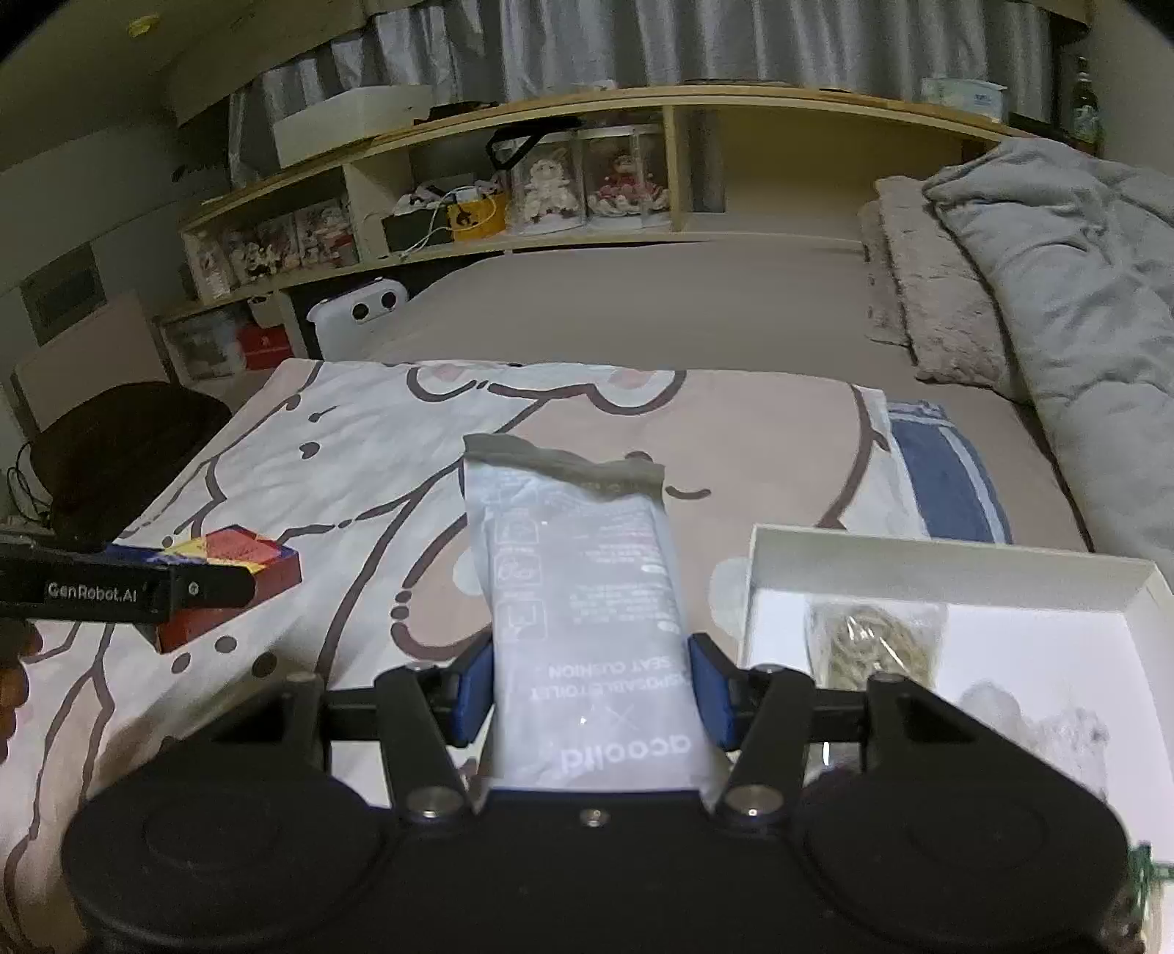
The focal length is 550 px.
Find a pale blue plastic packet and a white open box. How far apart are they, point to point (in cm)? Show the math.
Pale blue plastic packet: pixel (580, 602), depth ≈ 13.9 cm
White open box: pixel (954, 565), depth ≈ 27.1 cm
Gap across the image ≈ 21.4 cm
Depth gap = 27.1 - 13.9 = 13.2 cm
Total distance = √(gap across the image² + depth gap²) = √(21.4² + 13.2²) = 25.1 cm
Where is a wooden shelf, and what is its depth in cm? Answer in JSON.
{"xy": [671, 165], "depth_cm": 81.4}
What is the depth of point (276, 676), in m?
0.294
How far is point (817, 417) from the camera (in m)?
0.431
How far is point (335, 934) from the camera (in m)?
0.033
